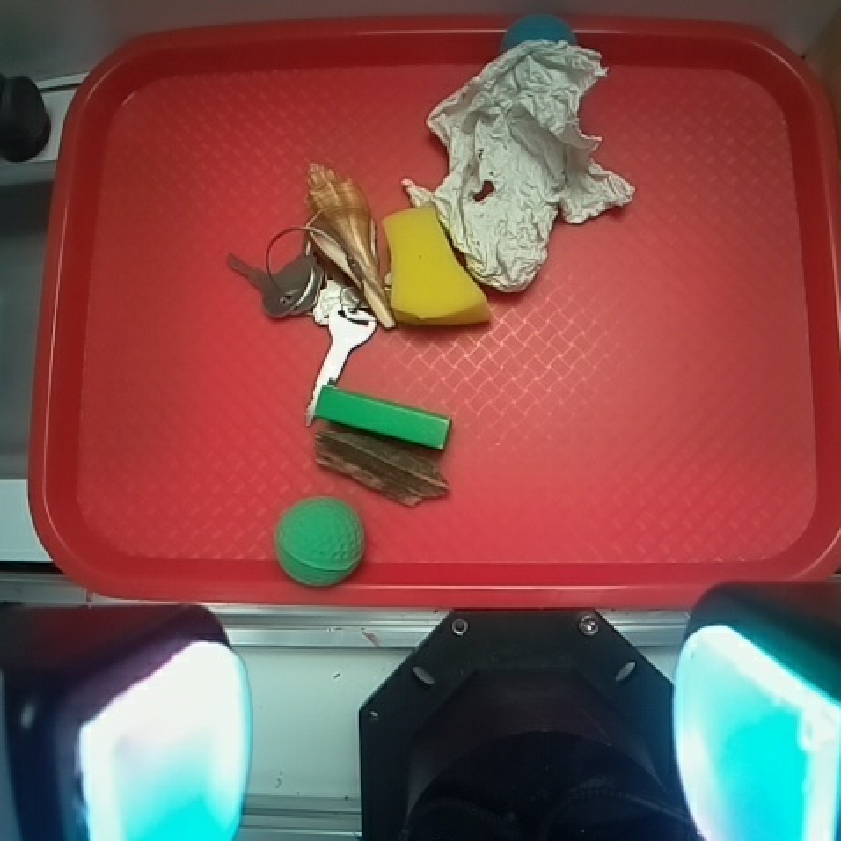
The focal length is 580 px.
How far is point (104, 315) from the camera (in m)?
0.320
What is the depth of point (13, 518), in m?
0.324
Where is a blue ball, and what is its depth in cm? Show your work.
Location: (537, 30)
Edge pixels: (506, 33), (571, 28)
Apparent span = √((571 − 506)² + (33 − 28)²) = 65 px
Physical span ≈ 3.6 cm
Distance from the camera = focal length × physical span / apparent span = 580 × 3.6 / 65 = 32.1 cm
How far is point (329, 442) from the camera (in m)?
0.305
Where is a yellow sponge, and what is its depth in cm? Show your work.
Location: (430, 282)
Edge pixels: (432, 207), (441, 327)
Apparent span = √((441 − 432)² + (327 − 207)²) = 120 px
Physical span ≈ 6.5 cm
Distance from the camera = focal length × physical span / apparent span = 580 × 6.5 / 120 = 31.4 cm
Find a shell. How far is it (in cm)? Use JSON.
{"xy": [345, 220], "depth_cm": 30.5}
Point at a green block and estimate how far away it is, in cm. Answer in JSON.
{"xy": [380, 416], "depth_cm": 29.4}
